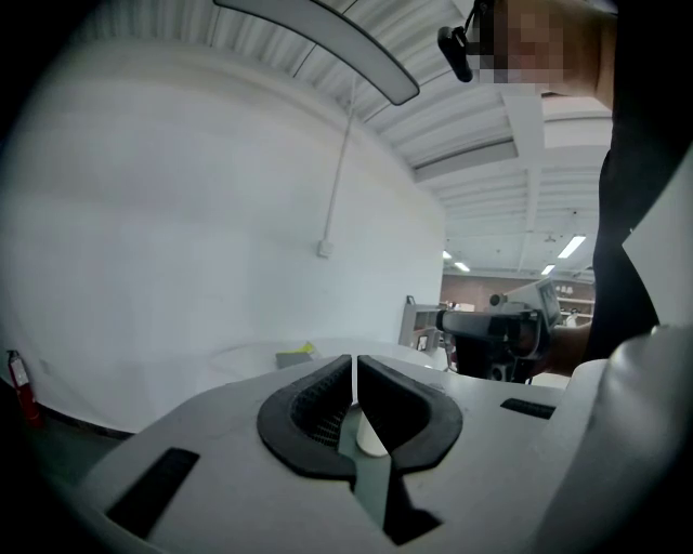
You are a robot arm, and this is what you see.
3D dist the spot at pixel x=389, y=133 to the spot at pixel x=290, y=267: 153.1 centimeters
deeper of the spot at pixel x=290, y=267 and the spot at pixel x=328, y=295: The spot at pixel x=328, y=295
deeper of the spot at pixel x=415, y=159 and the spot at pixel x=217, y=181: The spot at pixel x=415, y=159
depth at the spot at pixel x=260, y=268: 78.8 centimeters
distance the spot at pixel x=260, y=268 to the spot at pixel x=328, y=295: 45.3 centimeters
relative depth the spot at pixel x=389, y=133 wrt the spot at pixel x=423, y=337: -66.1 centimeters
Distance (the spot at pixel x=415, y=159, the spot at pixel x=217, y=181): 183.4 centimeters
